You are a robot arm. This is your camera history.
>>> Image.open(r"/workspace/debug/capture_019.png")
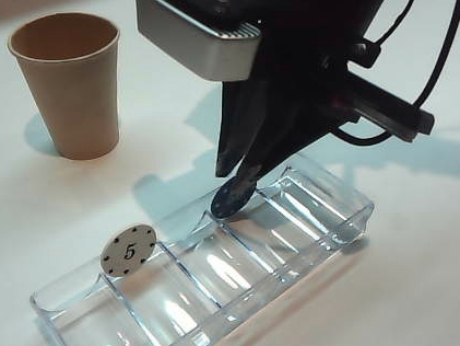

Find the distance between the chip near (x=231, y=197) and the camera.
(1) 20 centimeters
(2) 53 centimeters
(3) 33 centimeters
3
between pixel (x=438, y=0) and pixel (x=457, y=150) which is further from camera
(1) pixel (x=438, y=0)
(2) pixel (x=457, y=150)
1
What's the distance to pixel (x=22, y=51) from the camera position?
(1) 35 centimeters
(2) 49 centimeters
1
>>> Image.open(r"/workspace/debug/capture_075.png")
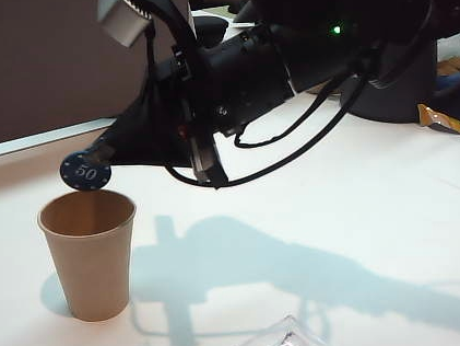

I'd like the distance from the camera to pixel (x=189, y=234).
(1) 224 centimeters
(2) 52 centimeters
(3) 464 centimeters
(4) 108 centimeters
2
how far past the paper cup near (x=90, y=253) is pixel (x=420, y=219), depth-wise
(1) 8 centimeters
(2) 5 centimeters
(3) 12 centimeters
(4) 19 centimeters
4
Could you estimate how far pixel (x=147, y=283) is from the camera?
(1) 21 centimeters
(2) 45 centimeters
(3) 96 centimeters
2
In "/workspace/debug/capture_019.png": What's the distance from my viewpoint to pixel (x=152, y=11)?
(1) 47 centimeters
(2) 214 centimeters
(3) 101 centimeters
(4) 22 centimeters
4
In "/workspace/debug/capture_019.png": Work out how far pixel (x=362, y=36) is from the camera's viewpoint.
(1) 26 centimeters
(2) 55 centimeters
1
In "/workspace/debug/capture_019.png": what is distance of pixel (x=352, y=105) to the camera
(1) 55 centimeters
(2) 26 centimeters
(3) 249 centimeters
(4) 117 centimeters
2
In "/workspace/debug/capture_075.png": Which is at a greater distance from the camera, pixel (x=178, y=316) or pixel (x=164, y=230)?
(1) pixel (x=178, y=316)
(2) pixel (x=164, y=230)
2
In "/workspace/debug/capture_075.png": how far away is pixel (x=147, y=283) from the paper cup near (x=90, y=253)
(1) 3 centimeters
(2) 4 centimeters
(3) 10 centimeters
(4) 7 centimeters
3
